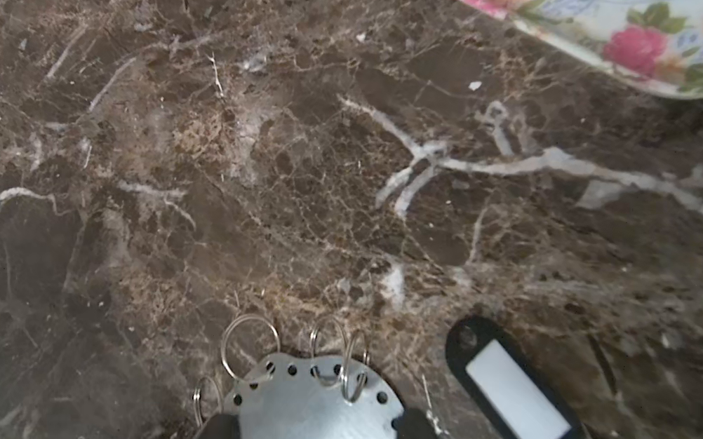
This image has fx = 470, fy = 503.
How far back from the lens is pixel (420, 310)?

0.175 meters.

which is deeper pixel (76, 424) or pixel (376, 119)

Pixel (76, 424).

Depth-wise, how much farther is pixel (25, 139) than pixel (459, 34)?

0.099 meters.

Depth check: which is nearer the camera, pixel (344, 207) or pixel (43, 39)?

Pixel (344, 207).

